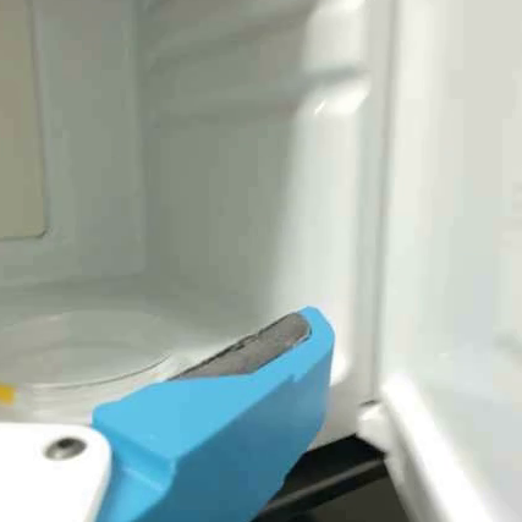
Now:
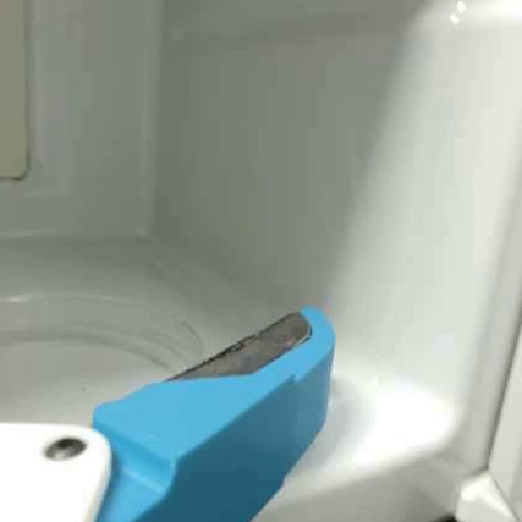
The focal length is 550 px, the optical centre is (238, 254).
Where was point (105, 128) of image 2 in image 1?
[104, 191]
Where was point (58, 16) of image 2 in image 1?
[63, 112]
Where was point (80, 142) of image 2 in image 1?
[85, 203]
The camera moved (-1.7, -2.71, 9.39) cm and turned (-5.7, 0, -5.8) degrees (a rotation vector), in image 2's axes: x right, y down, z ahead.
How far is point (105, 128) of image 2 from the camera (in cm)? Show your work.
Same point in image 1: (104, 191)
Lens distortion: small
Without the rotation = (104, 191) rotated by (5.7, 0, 5.8) degrees = (112, 121)
Disparity in x = 112 - 105 = 7 px, too small to triangulate
Depth by eye ≈ 34.6 cm
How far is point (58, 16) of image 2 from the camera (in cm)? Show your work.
Same point in image 1: (63, 112)
Lens distortion: small
Without the rotation = (63, 112) rotated by (5.7, 0, 5.8) degrees = (76, 34)
Disparity in x = 76 - 58 = 18 px
Pixels from centre = 76 - 238 = -162 px
Depth = (focal length * move right - pixels from centre * move ahead) / disparity = (550 * (-1.7) - (-162) * 9.39) / 18 = (-935 - (-1521.18)) / 18 = 586.18 / 18 = 32.6 cm
